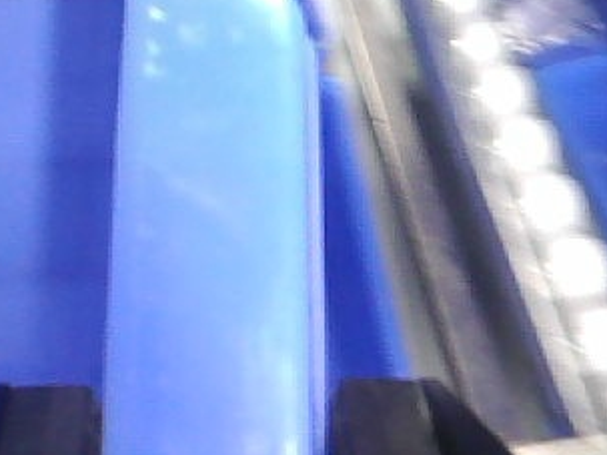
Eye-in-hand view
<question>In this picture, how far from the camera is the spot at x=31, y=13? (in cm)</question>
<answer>31.5 cm.</answer>
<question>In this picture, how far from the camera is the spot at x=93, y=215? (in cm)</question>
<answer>30.6 cm.</answer>
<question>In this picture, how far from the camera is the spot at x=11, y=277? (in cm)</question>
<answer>28.2 cm.</answer>
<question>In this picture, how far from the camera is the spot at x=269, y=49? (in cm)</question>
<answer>11.3 cm.</answer>
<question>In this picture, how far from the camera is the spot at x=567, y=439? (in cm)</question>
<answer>35.1 cm.</answer>
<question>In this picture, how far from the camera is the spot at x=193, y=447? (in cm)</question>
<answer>10.4 cm.</answer>
